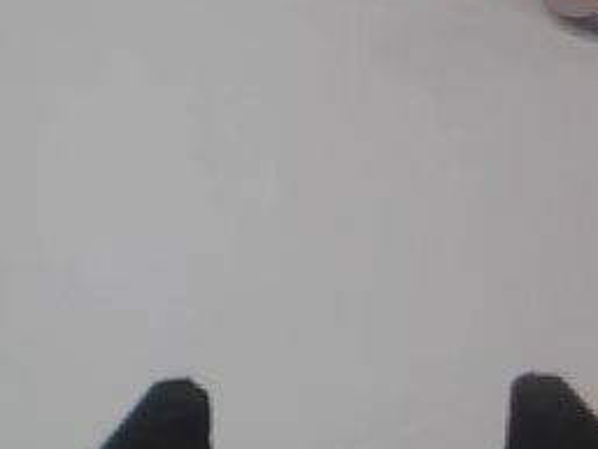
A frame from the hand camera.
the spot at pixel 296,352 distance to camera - 37.7 cm
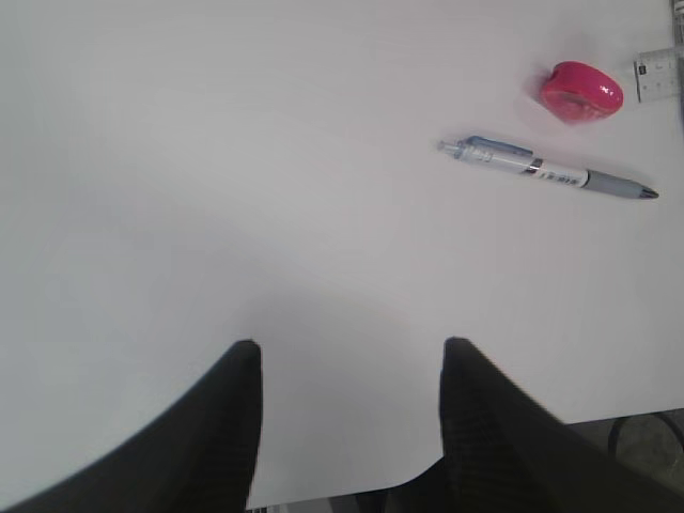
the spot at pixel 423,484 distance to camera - 32.9 cm
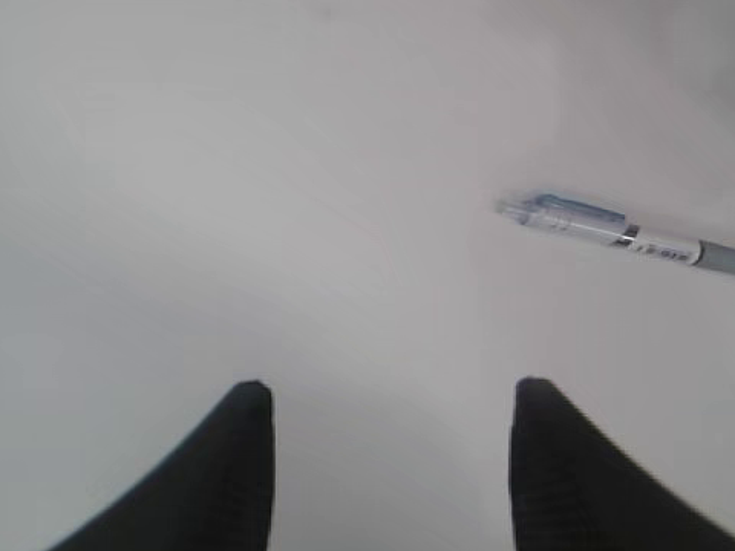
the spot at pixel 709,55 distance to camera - 32.7 cm
